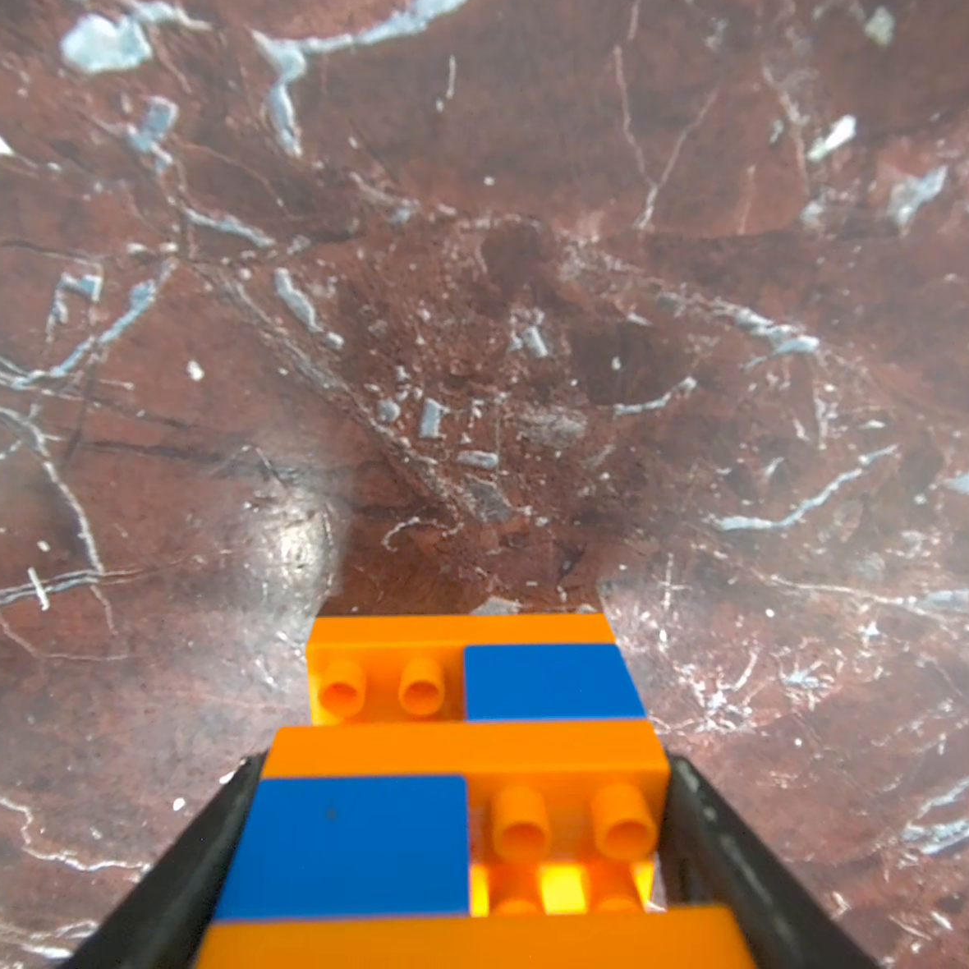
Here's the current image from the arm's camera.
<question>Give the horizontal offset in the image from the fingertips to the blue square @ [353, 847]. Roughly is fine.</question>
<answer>left by 14 mm</answer>
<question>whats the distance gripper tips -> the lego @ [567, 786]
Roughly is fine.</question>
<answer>21 mm</answer>
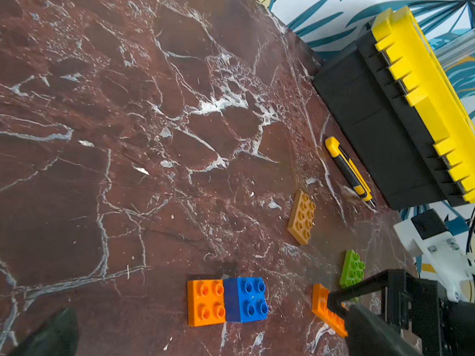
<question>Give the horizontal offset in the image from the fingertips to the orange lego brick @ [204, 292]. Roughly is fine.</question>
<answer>left by 4 mm</answer>
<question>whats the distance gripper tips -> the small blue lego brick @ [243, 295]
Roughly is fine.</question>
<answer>151 mm</answer>
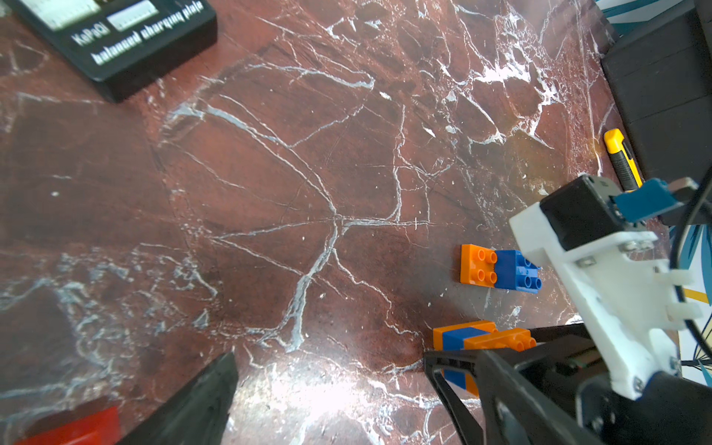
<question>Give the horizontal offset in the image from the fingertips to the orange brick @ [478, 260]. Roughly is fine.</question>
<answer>right by 105 mm</answer>
